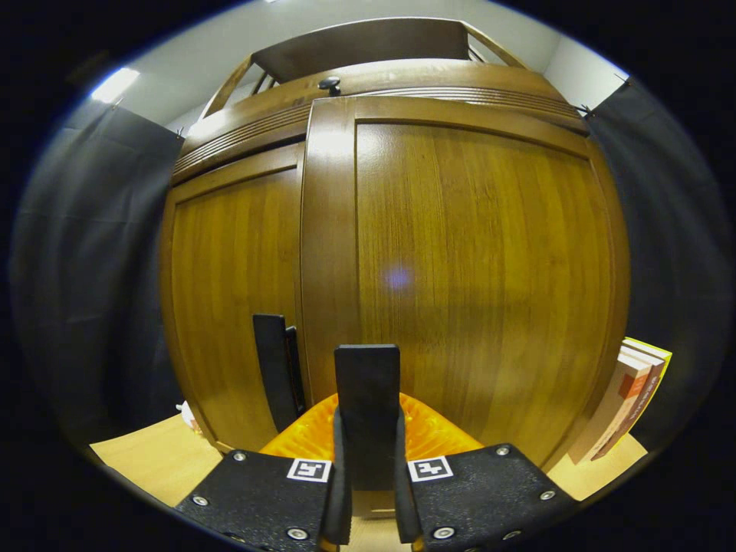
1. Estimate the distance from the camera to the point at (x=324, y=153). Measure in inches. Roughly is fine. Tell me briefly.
Maybe 6 inches.
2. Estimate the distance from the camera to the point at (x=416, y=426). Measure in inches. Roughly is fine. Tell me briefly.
Maybe 4 inches.
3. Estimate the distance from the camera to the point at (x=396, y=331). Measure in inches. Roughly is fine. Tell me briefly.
Maybe 6 inches.
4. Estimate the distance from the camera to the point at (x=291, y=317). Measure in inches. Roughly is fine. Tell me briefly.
Maybe 9 inches.
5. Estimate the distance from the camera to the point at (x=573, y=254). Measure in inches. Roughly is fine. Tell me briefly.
Maybe 6 inches.
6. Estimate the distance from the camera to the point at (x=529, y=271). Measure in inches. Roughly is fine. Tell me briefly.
Maybe 6 inches.
